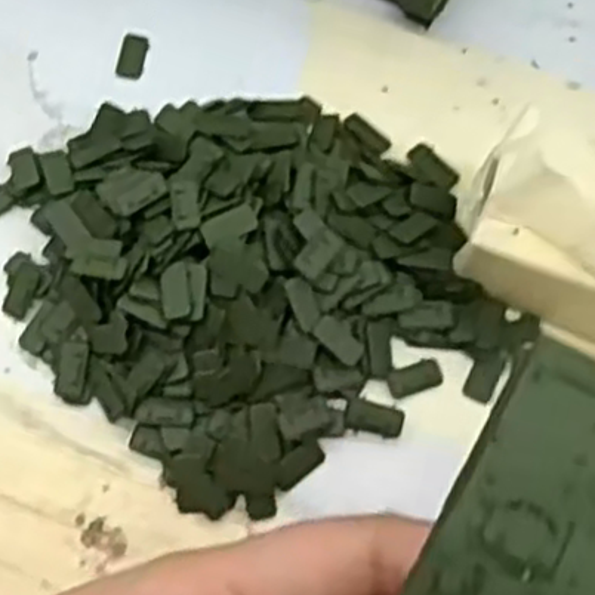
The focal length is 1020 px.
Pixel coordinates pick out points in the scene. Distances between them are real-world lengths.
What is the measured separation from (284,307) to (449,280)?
42mm

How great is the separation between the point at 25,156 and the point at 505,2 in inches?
5.74

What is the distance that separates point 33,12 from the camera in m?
0.290

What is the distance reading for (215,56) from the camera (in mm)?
288

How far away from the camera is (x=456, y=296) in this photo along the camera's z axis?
0.861 feet

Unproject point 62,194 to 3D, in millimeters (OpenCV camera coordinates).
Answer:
(-62, -27, 266)

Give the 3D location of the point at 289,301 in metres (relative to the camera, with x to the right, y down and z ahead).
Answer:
(-0.002, 0.001, 0.253)

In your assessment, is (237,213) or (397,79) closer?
(237,213)

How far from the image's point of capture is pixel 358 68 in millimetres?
289

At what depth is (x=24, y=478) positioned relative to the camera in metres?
0.249

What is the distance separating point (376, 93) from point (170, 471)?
119 millimetres

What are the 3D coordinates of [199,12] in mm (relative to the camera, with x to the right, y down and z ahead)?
(-29, -83, 291)

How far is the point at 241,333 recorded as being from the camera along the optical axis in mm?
252

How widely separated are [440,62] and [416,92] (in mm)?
12

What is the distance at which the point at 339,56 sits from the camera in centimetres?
29.0

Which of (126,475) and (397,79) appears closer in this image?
(126,475)

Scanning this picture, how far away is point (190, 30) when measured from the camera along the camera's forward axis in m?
0.290

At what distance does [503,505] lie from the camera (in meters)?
0.163

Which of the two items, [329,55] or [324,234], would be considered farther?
[329,55]

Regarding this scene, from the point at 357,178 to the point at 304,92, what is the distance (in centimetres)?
3.5

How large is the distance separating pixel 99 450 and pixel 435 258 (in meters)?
0.097
